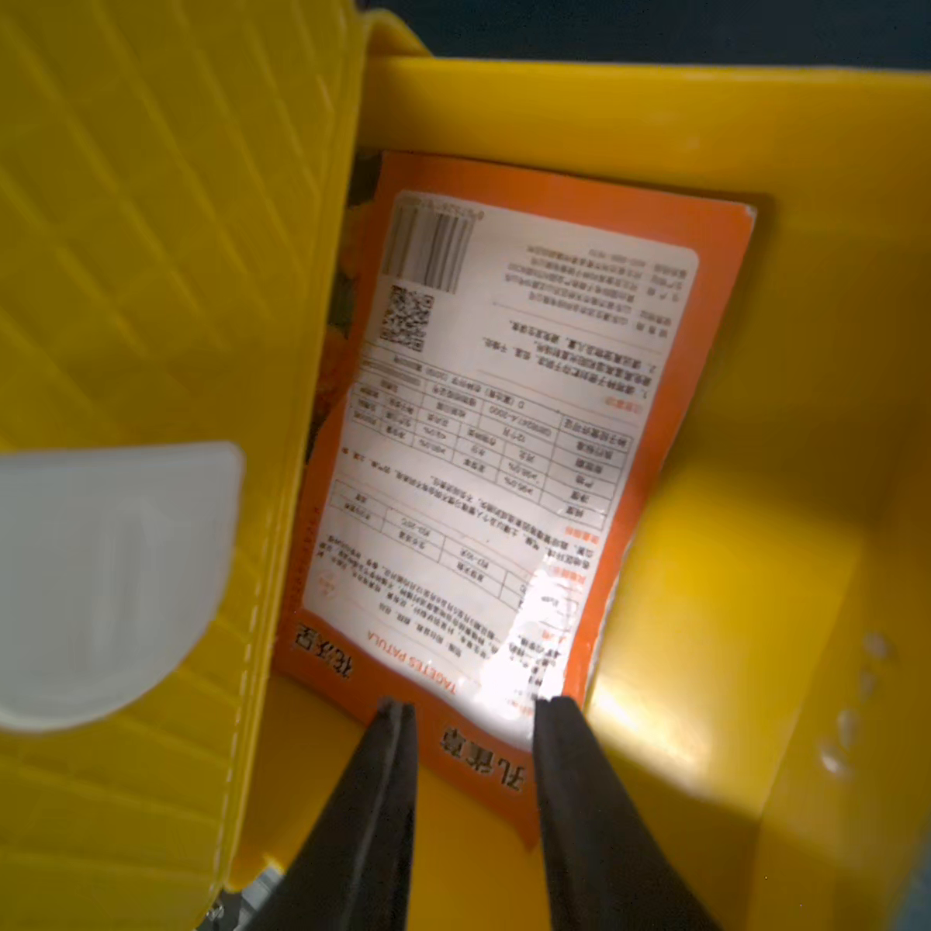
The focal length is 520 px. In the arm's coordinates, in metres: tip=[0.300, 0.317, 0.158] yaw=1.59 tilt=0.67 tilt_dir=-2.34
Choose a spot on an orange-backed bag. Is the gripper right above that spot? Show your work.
Orange-backed bag: pixel (544, 288)
Where the gripper would land: (578, 648)
Offset right in the picture ≈ -0.006 m
Offset up in the picture ≈ 0.088 m
Picture right, in the arm's axes = (cos(yaw), sin(yaw)) = (cos(1.59), sin(1.59)) = (-0.019, 1.000)
Picture up, in the arm's axes = (-sin(yaw), cos(yaw)) = (-1.000, -0.019)
Move = offset right × picture right + offset up × picture up = -0.006 × (-0.019, 1.000) + 0.088 × (-1.000, -0.019) = (-0.088, -0.008) m
Goal = tip + move = (0.300, 0.317) + (-0.088, -0.008) = (0.212, 0.309) m
Length of the move = √((-0.088)² + (-0.008)²) = 0.088 m
Lined up (within 0.02 m)? 0.088 ≥ 0.02, so no
